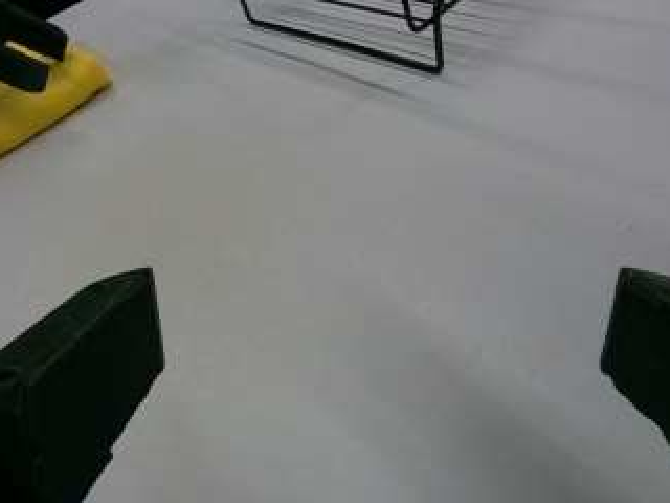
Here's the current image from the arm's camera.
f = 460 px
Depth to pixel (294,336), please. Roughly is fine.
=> approx. 18cm
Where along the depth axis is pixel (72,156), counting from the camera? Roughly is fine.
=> approx. 31cm
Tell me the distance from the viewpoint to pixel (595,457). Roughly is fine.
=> approx. 13cm
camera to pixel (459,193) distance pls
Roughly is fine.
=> approx. 21cm
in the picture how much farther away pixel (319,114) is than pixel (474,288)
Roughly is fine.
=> approx. 10cm
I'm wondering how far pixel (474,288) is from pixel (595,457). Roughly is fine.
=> approx. 7cm
